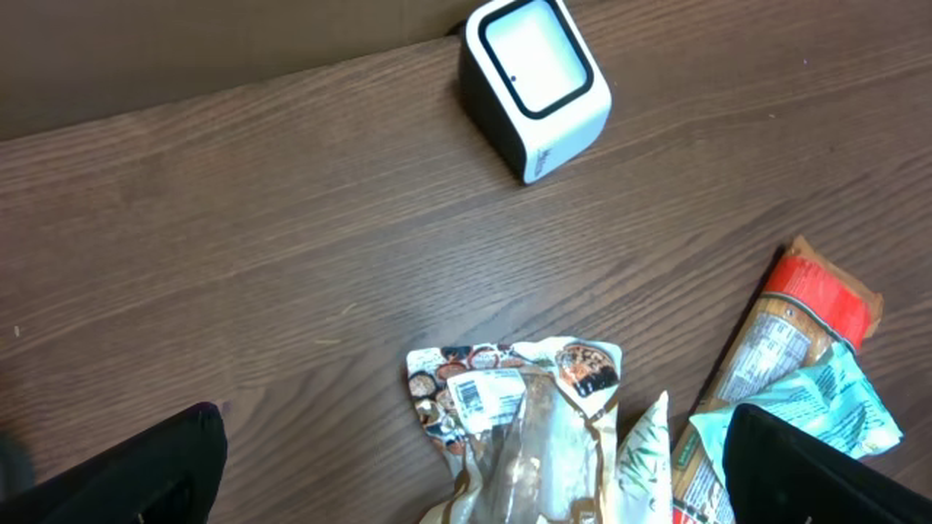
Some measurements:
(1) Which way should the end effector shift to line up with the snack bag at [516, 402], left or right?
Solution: right
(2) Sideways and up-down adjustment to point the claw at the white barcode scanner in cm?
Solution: 4.8 cm to the right; 3.9 cm up
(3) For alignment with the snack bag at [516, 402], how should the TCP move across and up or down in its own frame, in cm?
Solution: 3.2 cm to the right; 14.8 cm down
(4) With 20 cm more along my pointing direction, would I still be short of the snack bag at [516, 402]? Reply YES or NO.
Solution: NO
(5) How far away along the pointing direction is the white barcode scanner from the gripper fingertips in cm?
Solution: 30.4 cm
